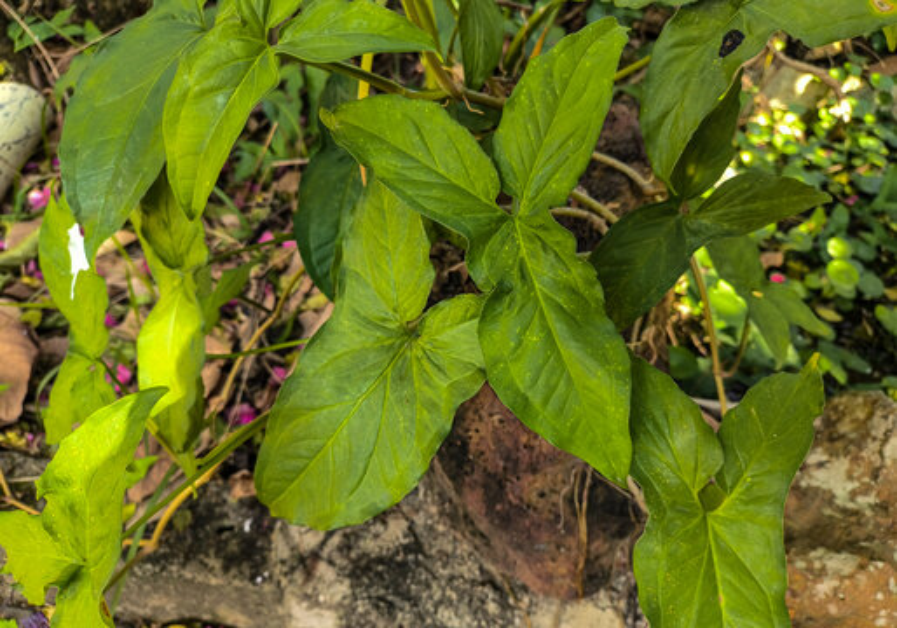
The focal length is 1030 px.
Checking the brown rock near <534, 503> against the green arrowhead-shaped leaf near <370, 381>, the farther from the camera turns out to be the brown rock.
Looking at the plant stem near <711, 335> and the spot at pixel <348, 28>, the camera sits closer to the spot at pixel <348, 28>.
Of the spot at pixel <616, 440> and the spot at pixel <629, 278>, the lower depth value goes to the spot at pixel <616, 440>.
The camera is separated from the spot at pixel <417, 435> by 43.7 centimetres.
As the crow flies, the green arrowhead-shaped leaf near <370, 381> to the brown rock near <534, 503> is 15.0 centimetres.
